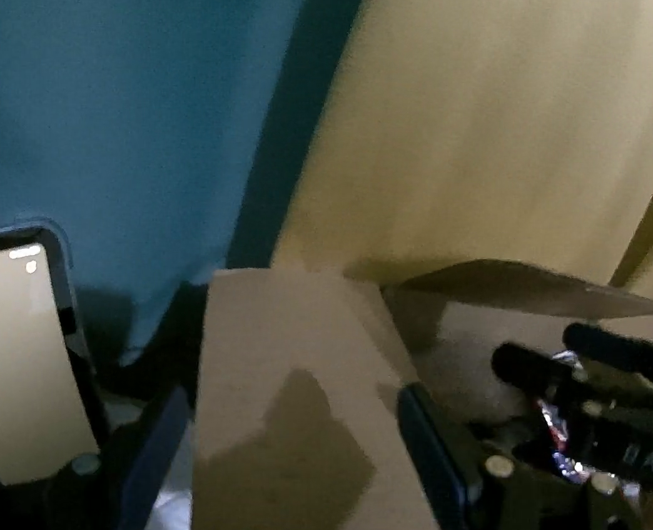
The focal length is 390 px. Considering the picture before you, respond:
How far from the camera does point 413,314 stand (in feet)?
0.843

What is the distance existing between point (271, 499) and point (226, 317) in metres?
0.097

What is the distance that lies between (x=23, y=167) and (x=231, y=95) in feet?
0.364

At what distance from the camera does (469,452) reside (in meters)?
0.080

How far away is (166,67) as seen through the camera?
0.152m

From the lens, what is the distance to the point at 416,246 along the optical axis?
0.784ft

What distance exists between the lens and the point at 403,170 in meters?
0.203

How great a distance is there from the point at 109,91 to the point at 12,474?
19.7 cm

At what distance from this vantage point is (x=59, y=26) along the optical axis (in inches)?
4.25

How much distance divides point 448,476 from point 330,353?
11.3 centimetres

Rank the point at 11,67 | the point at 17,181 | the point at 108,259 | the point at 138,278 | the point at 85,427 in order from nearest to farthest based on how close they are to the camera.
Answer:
the point at 11,67 → the point at 17,181 → the point at 85,427 → the point at 108,259 → the point at 138,278

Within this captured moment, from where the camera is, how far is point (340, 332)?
200 millimetres

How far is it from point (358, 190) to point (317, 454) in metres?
0.135

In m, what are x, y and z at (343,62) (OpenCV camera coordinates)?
(0.010, -0.095, 0.162)

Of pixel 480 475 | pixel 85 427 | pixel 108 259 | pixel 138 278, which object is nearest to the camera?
pixel 480 475

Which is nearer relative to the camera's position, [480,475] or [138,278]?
[480,475]

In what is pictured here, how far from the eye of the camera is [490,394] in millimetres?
241

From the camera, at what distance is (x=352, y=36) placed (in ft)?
0.509

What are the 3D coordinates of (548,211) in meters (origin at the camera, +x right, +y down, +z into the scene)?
(0.160, -0.040, 0.242)

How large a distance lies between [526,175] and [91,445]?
0.989ft

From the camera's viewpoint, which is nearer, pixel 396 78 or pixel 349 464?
pixel 349 464

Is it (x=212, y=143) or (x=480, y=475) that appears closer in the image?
(x=480, y=475)

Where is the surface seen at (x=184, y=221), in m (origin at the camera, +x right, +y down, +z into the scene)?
(-0.081, -0.026, 0.210)
